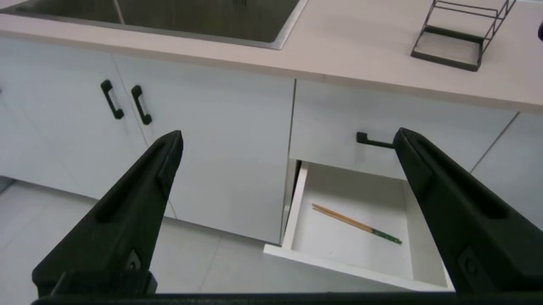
Depth reading at the chopsticks at <356, 224>, in centimetres? Number only.
74.1

What depth would a depth sensor at the camera report for the drawer at <297, 212>, in centimetres? Number only.
60.9

Is point <380, 238> less than 33 cm out from the lens? Reply YES or NO.
NO

Compared with point <529, 149>, is point <58, 218> closer to the camera? Reply YES or NO.
NO

Which of point <372, 80> and point <349, 163> is the camera farther from?
point <349, 163>

What distance is point <134, 61> from the camera at, in centimetres? Number only.
58.4

Looking at this photo, what's the depth of point <86, 30>, in centimetres? Number only.
61.4

What distance separates point <86, 30> from point <380, 238>, in centimetres? Number only.
85.7

